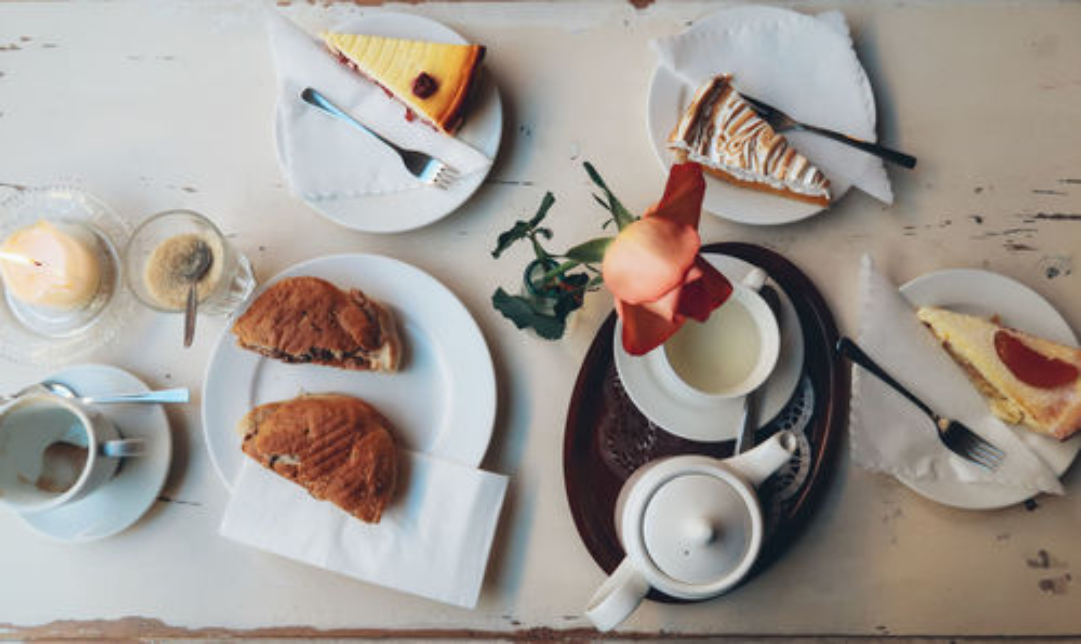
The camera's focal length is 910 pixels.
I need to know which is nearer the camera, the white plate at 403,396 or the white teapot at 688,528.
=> white teapot
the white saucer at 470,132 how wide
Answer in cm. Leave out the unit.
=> 19.3
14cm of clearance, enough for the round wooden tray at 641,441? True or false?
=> false
